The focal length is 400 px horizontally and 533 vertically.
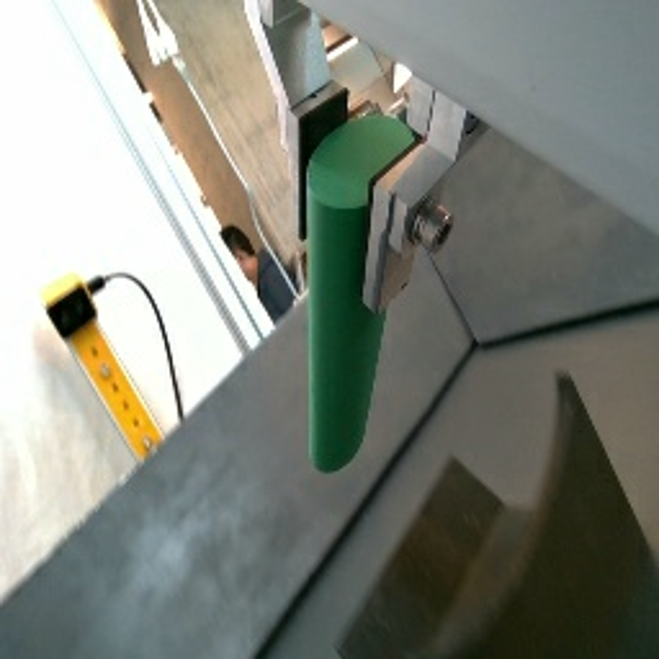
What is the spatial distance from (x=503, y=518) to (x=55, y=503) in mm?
472

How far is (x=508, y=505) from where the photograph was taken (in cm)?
25.4

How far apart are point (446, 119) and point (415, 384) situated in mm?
367

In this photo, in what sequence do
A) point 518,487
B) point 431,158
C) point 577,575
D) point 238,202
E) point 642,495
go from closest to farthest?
point 431,158 < point 577,575 < point 642,495 < point 518,487 < point 238,202

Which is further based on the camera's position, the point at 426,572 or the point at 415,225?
the point at 426,572

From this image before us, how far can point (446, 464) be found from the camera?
0.273m

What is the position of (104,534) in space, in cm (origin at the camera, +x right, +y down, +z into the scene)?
(-21.1, 14.7, 38.7)

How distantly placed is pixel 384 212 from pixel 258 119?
3.292 meters

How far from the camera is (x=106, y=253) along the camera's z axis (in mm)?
529

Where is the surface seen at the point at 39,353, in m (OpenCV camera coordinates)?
(-0.338, 0.019, 0.478)

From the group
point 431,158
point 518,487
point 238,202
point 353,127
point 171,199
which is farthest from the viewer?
point 238,202

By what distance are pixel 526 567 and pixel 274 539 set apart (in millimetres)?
257

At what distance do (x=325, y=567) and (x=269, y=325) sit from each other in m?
0.292

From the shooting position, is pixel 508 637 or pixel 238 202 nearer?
pixel 508 637

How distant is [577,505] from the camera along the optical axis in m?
0.172

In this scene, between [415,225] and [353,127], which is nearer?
[415,225]

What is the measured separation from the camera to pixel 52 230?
50.5cm

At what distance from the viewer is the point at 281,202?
3.111 metres

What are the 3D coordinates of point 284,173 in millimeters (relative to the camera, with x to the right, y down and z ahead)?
(-292, -930, 3151)

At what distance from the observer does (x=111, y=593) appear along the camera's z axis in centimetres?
35.6

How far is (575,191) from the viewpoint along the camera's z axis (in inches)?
14.70

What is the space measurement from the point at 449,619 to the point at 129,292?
484 mm

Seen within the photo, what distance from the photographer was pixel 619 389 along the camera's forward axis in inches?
10.64
